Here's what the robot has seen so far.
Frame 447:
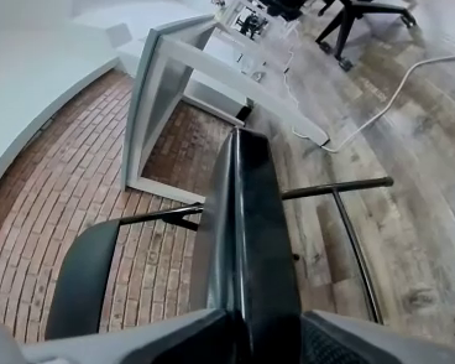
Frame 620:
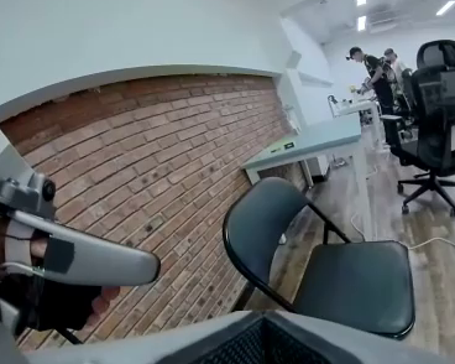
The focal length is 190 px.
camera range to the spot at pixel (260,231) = 0.51 m
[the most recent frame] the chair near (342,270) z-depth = 0.53 m
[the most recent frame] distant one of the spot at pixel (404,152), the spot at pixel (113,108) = the spot at pixel (404,152)
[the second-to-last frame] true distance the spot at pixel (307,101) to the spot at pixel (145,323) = 1.42 m
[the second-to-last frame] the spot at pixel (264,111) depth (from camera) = 1.63 m
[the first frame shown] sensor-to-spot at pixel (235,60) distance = 3.32 m
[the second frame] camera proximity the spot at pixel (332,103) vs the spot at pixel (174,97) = the spot at pixel (174,97)
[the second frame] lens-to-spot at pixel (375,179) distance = 1.69 m
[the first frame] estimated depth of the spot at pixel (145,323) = 0.66 m
